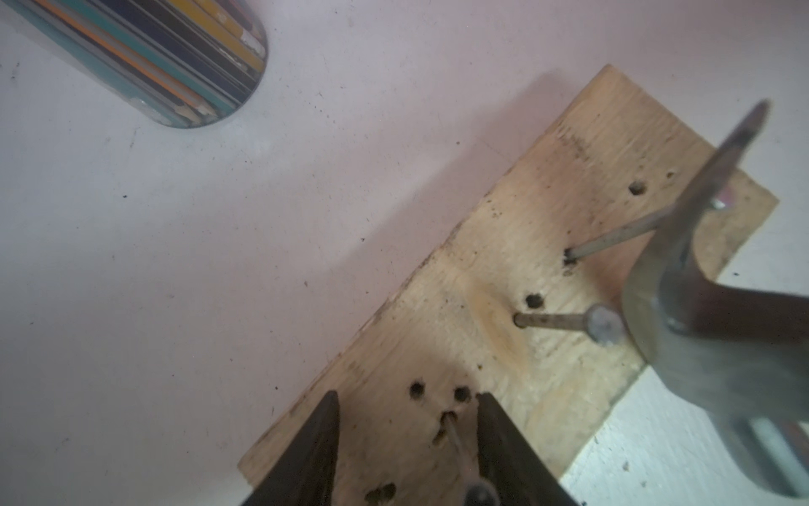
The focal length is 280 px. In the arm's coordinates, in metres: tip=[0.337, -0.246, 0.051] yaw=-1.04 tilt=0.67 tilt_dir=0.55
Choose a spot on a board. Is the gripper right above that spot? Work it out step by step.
Board: at (442, 338)
Spot straight below the gripper: (406, 401)
Gap right in the image ≈ 0.014 m
Gap up in the image ≈ 0.021 m
Image right, in the arm's axes = (cos(yaw), sin(yaw)) = (cos(-1.04), sin(-1.04)) = (0.506, -0.862)
Image up, in the arm's axes = (-sin(yaw), cos(yaw)) = (0.862, 0.506)
Move = gap right × image right + gap up × image up = 0.014 × (0.506, -0.862) + 0.021 × (0.862, 0.506) = (0.025, -0.001) m
Target = tip + move = (0.337, -0.246) + (0.025, -0.001) = (0.362, -0.247) m
Distance to move = √(0.025² + (-0.001)²) = 0.025 m
Lined up (within 0.02 m)? 0.025 ≥ 0.02, so no
